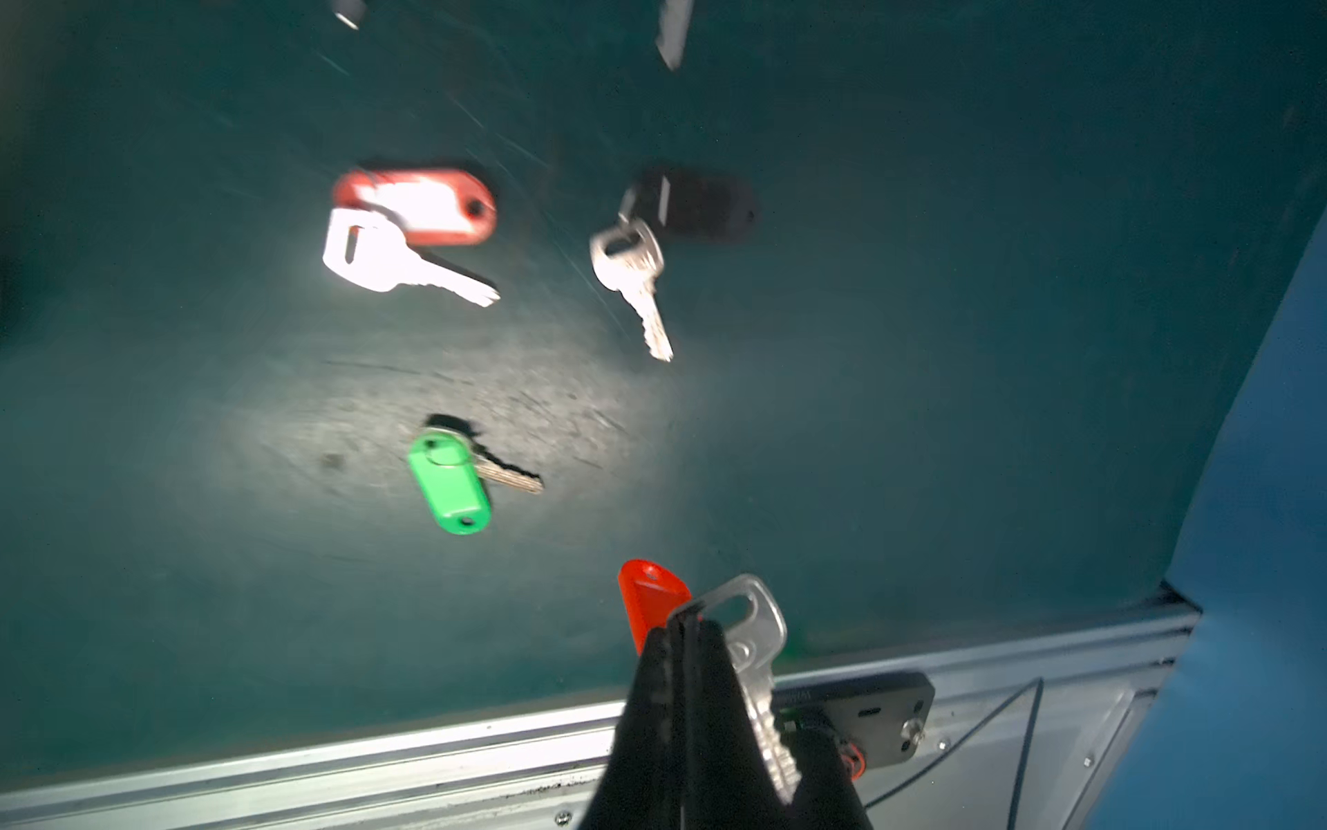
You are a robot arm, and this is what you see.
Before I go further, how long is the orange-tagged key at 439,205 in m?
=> roughly 0.045 m
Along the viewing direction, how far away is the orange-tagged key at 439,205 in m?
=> roughly 0.159 m
